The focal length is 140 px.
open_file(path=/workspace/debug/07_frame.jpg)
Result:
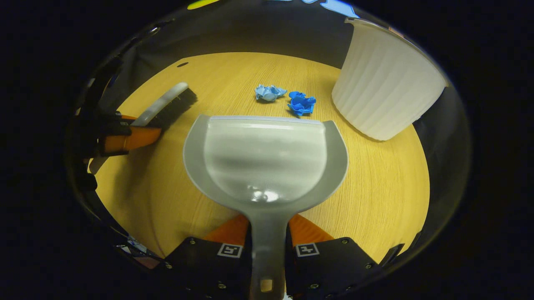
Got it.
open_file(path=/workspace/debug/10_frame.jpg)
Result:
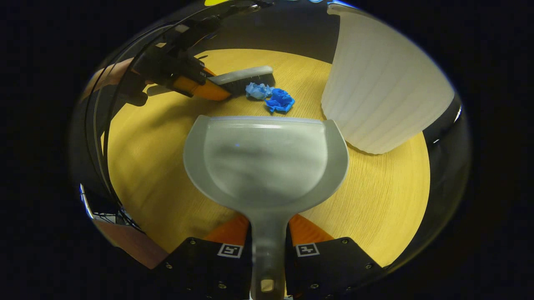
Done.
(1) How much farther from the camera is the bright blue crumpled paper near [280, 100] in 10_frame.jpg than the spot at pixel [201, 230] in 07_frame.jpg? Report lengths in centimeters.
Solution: 9.5 cm.
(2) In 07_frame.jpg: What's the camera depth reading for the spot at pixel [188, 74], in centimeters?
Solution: 32.2 cm.
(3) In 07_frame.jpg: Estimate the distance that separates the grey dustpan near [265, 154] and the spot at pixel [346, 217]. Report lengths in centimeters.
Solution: 16.3 cm.
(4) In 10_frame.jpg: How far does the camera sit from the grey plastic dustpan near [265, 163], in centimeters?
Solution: 17.2 cm.
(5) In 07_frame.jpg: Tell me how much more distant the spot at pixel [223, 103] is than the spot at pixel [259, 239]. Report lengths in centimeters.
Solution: 15.4 cm.
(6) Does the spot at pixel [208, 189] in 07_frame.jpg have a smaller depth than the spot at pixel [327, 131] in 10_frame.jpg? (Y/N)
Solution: Y.
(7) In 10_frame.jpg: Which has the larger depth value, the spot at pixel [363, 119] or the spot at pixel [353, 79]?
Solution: The spot at pixel [363, 119].
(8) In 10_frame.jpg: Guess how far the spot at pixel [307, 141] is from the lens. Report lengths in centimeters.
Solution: 18.2 cm.
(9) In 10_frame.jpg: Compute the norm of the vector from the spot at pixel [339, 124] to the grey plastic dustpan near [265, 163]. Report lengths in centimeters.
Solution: 14.7 cm.
